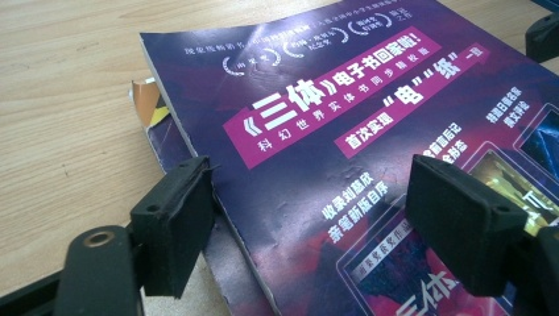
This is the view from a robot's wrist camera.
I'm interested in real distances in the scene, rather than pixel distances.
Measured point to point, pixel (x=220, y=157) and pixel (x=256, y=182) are 15 millimeters apart.
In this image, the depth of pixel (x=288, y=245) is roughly 82 millimeters.
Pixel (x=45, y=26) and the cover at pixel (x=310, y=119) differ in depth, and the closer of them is the cover at pixel (x=310, y=119).
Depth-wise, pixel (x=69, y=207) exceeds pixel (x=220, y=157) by 36 millimeters.
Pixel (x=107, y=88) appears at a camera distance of 172 millimeters.
